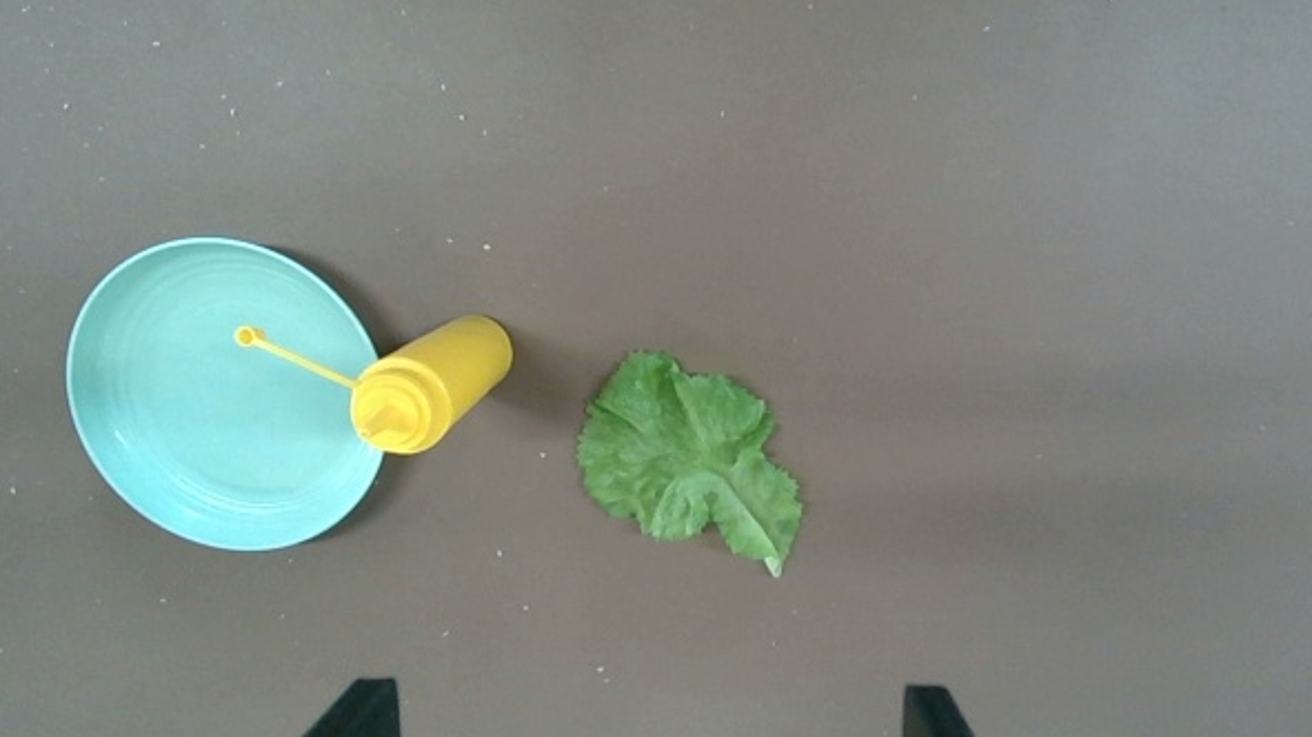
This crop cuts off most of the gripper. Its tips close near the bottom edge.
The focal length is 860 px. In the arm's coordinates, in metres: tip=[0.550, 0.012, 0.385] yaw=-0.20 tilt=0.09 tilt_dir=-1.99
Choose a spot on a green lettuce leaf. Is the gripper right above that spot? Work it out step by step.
Green lettuce leaf: pixel (673, 460)
Spot straight below the gripper: (704, 364)
Error right in the picture ≈ -0.020 m
Error up in the picture ≈ -0.060 m
Picture right, in the arm's axes = (cos(yaw), sin(yaw)) = (cos(-0.20), sin(-0.20)) = (0.980, -0.199)
Picture up, in the arm's axes = (-sin(yaw), cos(yaw)) = (0.199, 0.980)
Move = error right · picture right + error up · picture up = -0.020 · (0.980, -0.199) + (-0.060) · (0.199, 0.980) = (-0.032, -0.055) m
Target = tip + move = (0.550, 0.012) + (-0.032, -0.055) = (0.518, -0.043) m
Distance to move = √((-0.032)² + (-0.055)²) = 0.064 m
Lined up (within 0.02 m)? 0.064 ≥ 0.02, so no
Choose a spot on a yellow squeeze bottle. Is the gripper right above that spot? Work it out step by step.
Yellow squeeze bottle: pixel (411, 398)
Spot straight below the gripper: (704, 364)
Error right in the picture ≈ -0.132 m
Error up in the picture ≈ 0.011 m, ignoring height (the point only appears below the landing spot because of the viewpoint)
Picture right, in the arm's axes = (cos(yaw), sin(yaw)) = (cos(-0.20), sin(-0.20)) = (0.980, -0.199)
Picture up, in the arm's axes = (-sin(yaw), cos(yaw)) = (0.199, 0.980)
Move = error right · picture right + error up · picture up = -0.132 · (0.980, -0.199) + 0.011 · (0.199, 0.980) = (-0.127, 0.037) m
Target = tip + move = (0.550, 0.012) + (-0.127, 0.037) = (0.423, 0.049) m
Distance to move = √((-0.127)² + 0.037²) = 0.132 m
Lined up (within 0.02 m)? 0.132 ≥ 0.02, so no
